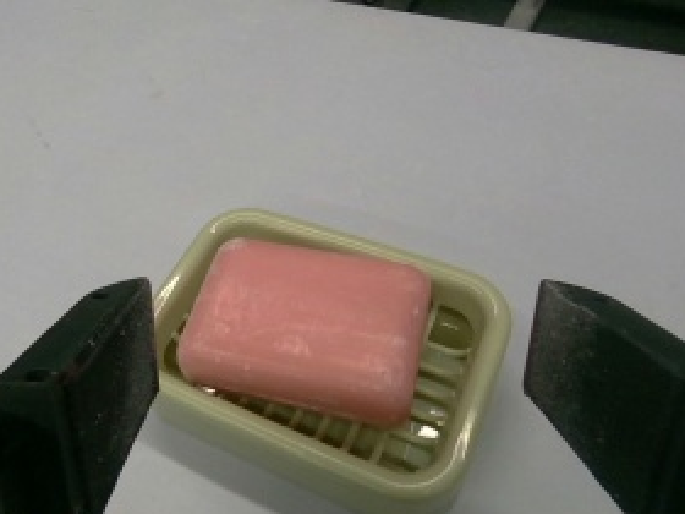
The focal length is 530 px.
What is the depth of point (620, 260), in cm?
22.2
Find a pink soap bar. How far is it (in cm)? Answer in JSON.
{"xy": [304, 334], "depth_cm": 16.6}
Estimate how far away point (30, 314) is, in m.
0.240
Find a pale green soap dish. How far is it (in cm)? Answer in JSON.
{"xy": [387, 471], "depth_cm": 15.7}
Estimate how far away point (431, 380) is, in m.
0.186
